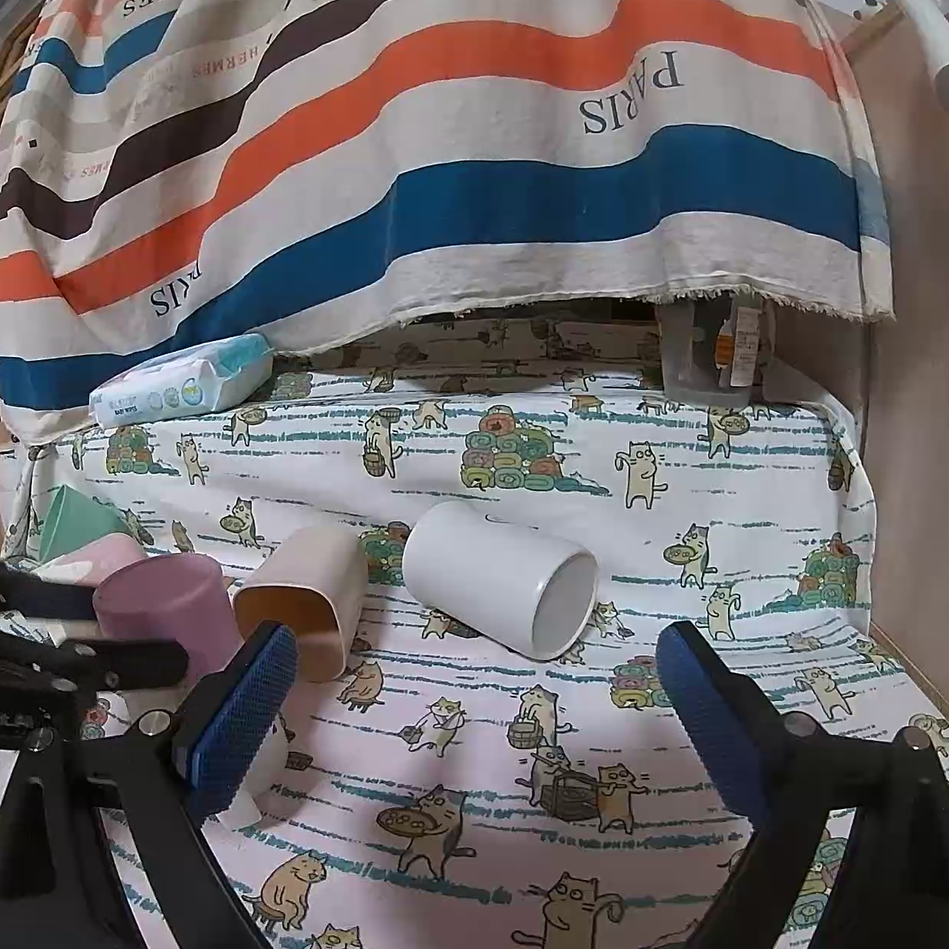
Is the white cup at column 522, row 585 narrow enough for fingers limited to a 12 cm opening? Yes
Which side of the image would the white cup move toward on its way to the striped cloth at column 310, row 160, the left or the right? left
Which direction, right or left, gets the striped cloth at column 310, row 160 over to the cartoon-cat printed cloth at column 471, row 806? right
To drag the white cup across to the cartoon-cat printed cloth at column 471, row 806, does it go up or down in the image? down
